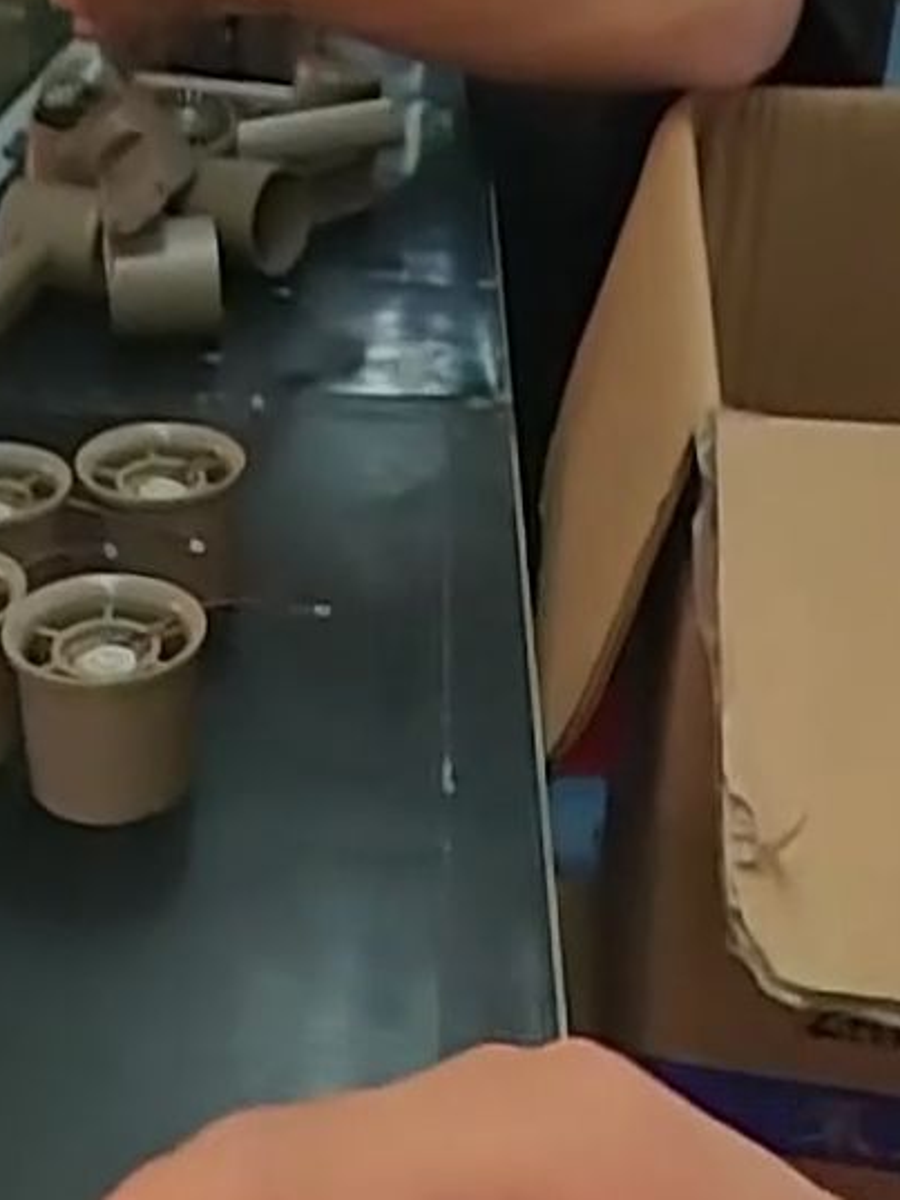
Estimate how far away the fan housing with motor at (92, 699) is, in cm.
46.8
